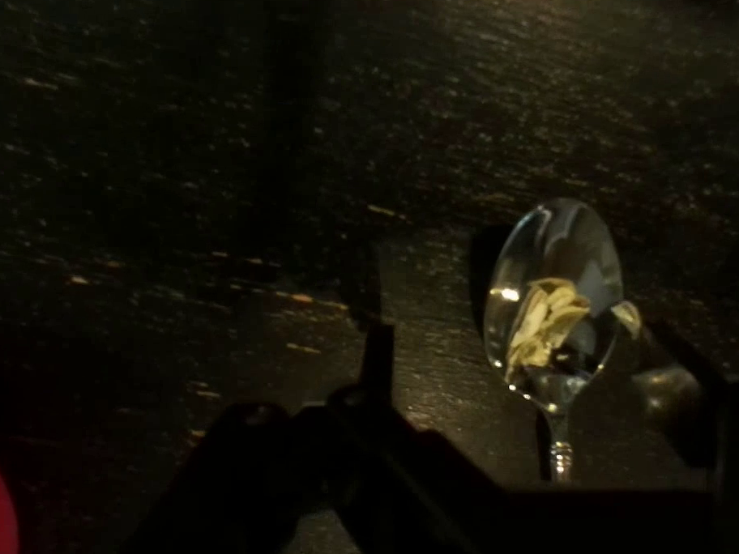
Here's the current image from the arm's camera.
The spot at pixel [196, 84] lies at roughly 7 inches from the camera.
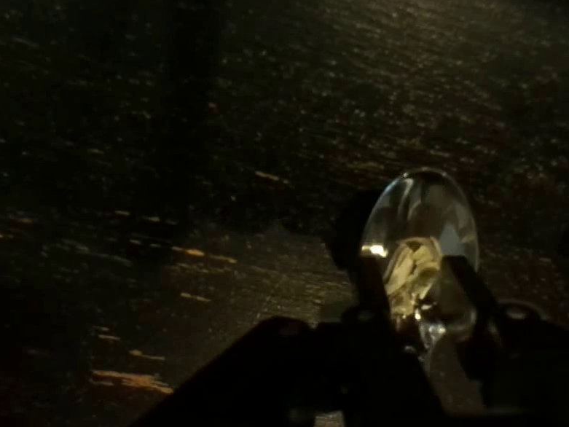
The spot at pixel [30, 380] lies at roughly 7 inches from the camera.
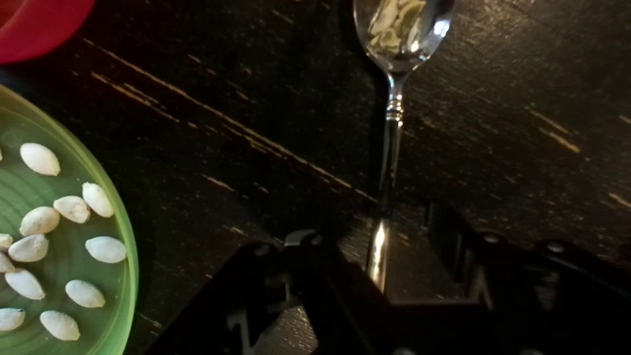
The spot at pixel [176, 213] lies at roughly 7 inches from the camera.
